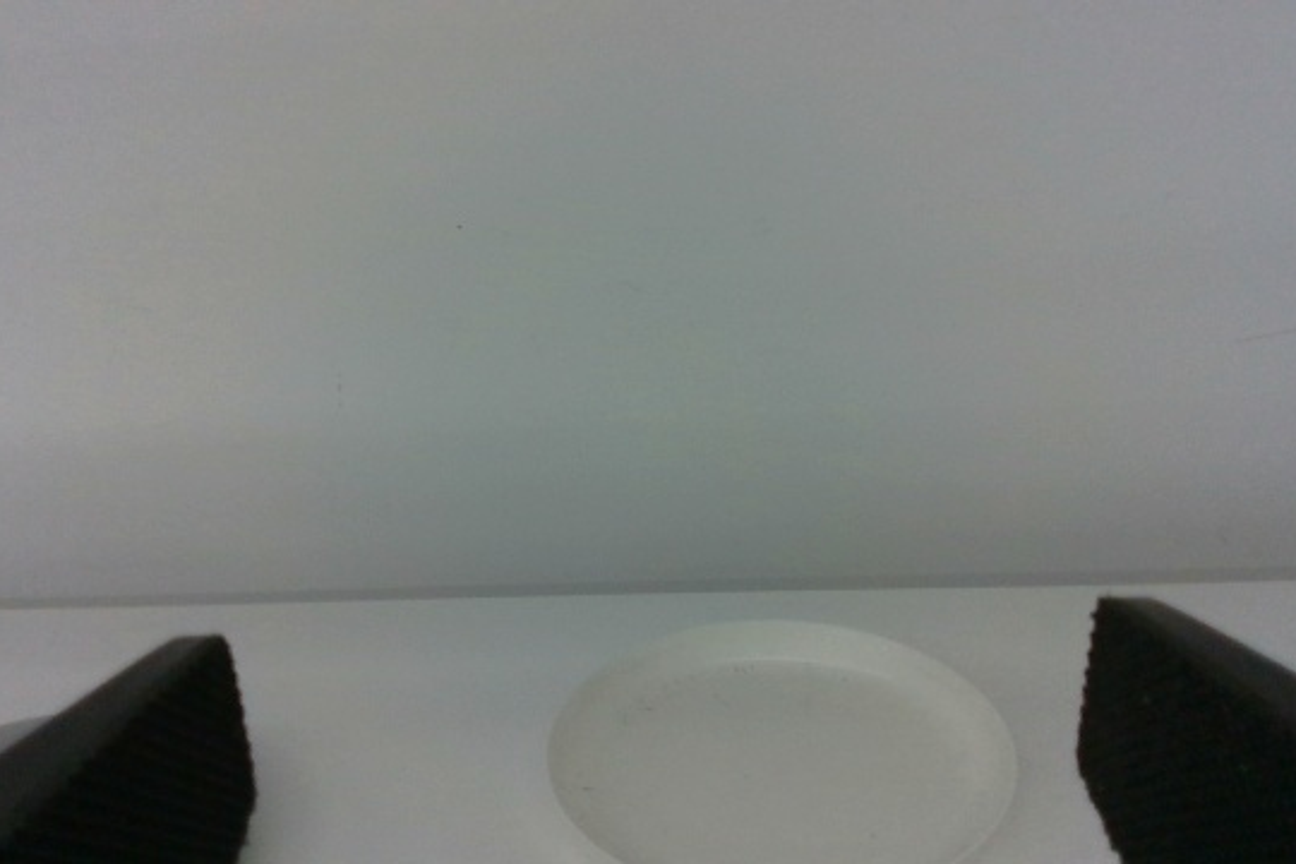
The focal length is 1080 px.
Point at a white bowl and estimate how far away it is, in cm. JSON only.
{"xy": [786, 745], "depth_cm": 47.7}
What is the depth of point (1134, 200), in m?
0.586
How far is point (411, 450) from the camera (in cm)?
65.2
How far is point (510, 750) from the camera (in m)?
0.483
